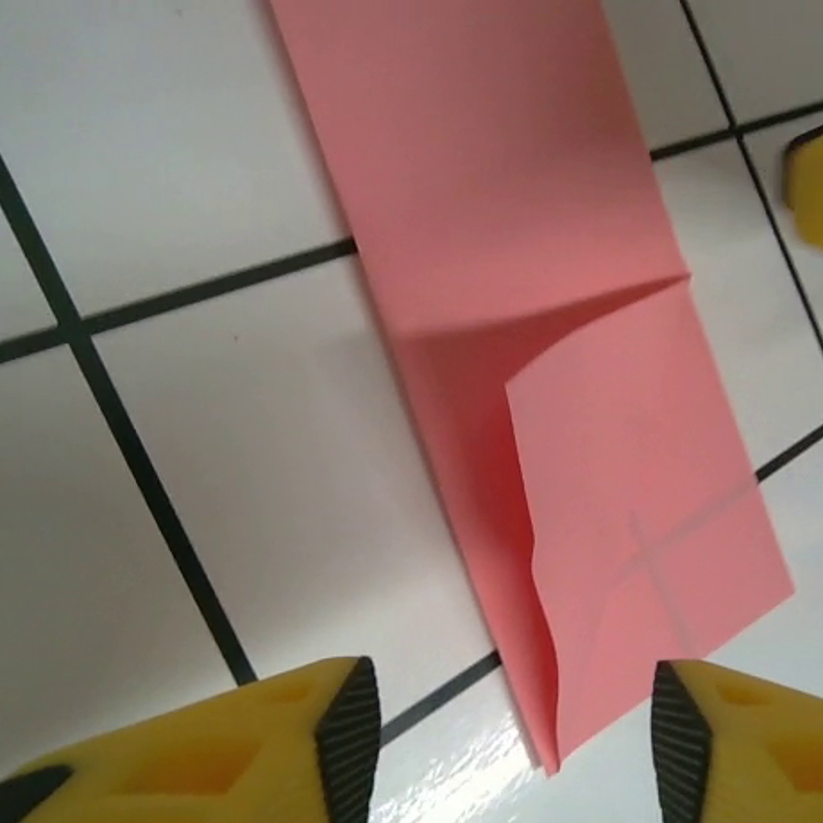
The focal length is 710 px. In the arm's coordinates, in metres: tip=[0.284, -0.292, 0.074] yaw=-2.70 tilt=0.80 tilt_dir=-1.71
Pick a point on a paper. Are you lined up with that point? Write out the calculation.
Paper: at (478, 133)
Going straight down, the gripper lands at: (361, 644)
Error right in the picture ~ 0.024 m
Error up in the picture ~ 0.126 m
Picture right, in the arm's axes = (cos(yaw), sin(yaw)) = (cos(-2.70), sin(-2.70)) = (-0.904, -0.427)
Picture up, in the arm's axes = (-sin(yaw), cos(yaw)) = (0.427, -0.904)
Move = error right * picture right + error up * picture up = 0.024 * (-0.904, -0.427) + 0.126 * (0.427, -0.904) = (0.032, -0.124) m
New position = tip + move = (0.284, -0.292) + (0.032, -0.124) = (0.316, -0.416) m
Length of the move = sqrt(0.032**2 + (-0.124)**2) = 0.128 m
Lined up (within 0.02 m)? 0.128 >= 0.02, so no
